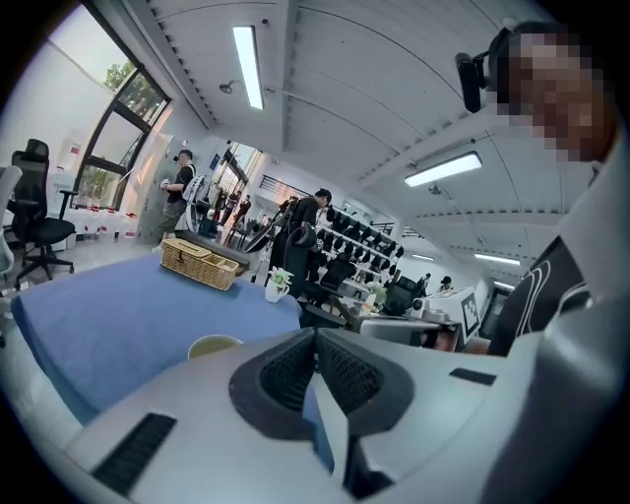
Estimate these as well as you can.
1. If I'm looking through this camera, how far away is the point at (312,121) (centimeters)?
About 193.1cm from the camera.
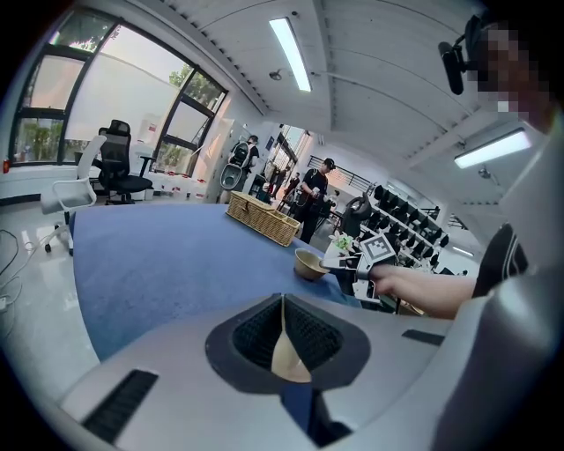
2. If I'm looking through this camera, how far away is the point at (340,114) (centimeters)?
About 205.7cm from the camera.
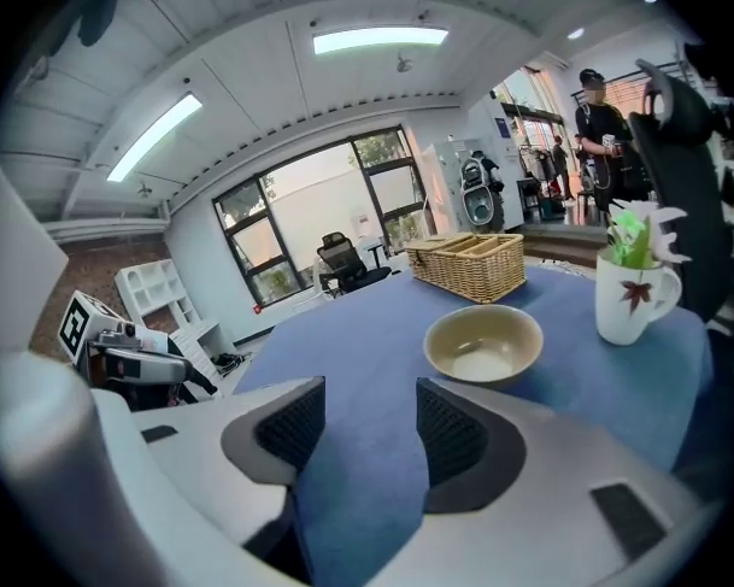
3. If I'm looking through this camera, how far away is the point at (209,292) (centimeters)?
About 273.7cm from the camera.
